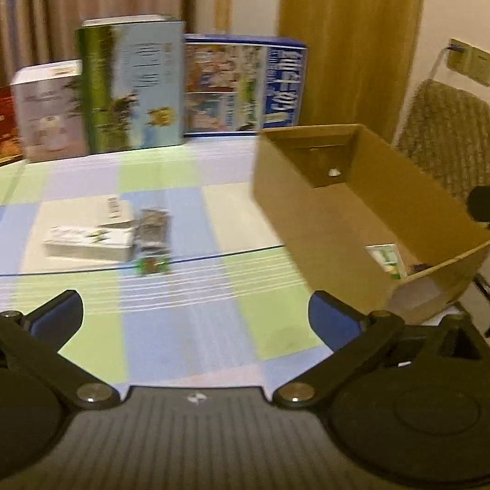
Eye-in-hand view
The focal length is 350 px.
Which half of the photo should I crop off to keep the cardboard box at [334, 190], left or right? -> left
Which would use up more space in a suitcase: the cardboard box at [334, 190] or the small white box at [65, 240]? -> the cardboard box
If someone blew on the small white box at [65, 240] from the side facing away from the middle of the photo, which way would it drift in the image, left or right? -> right
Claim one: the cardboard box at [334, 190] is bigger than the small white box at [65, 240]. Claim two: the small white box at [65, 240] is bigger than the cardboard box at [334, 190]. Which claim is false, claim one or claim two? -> claim two
